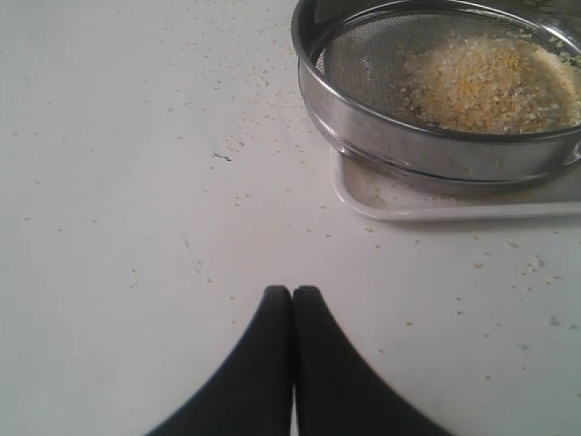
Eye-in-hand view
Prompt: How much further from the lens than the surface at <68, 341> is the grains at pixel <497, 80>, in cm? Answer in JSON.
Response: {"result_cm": 4.8}

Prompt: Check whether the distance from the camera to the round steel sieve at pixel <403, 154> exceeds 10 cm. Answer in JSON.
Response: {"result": true}

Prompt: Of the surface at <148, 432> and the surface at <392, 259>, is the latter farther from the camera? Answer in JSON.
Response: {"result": true}

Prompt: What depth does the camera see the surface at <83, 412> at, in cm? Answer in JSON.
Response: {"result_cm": 22.0}

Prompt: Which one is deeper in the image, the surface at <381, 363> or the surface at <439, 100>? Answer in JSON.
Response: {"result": "surface at <439, 100>"}

